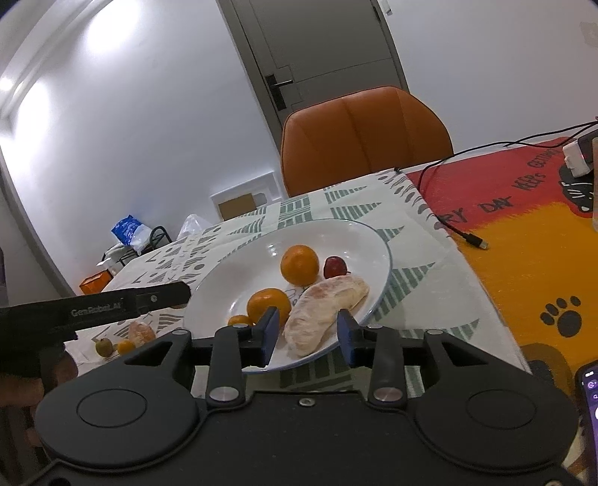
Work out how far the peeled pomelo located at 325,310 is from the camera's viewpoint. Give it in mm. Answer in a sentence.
The camera sees the peeled pomelo located at 325,310 at a depth of 226 mm.
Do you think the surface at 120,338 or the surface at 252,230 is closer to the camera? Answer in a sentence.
The surface at 120,338 and the surface at 252,230 differ in depth, and the closer of them is the surface at 120,338.
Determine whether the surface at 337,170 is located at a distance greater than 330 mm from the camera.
Yep
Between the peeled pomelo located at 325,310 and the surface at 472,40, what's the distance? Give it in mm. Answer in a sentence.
The vector from the peeled pomelo located at 325,310 to the surface at 472,40 has a length of 1174 mm.
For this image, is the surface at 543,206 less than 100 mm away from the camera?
Nope
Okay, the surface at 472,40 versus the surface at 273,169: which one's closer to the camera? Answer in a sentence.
Of the surface at 472,40 and the surface at 273,169, nearest the camera position is the surface at 472,40.
